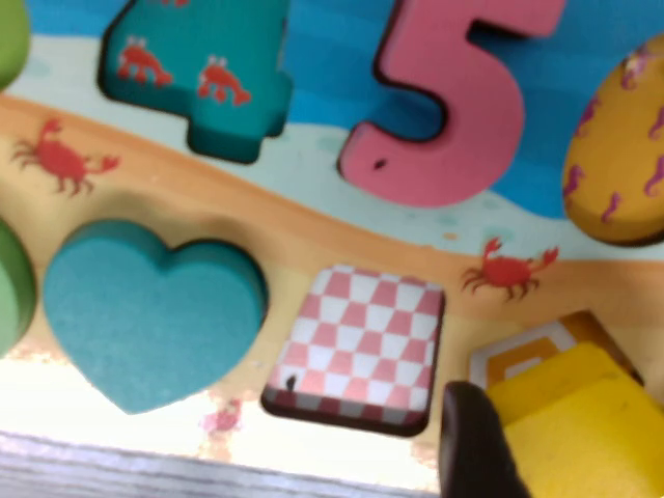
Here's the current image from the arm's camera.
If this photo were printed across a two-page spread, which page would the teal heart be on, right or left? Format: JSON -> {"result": "left"}
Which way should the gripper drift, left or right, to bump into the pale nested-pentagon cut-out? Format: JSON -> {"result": "right"}
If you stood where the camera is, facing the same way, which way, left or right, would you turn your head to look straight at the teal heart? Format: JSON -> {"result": "left"}
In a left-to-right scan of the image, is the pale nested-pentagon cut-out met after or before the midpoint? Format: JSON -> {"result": "after"}
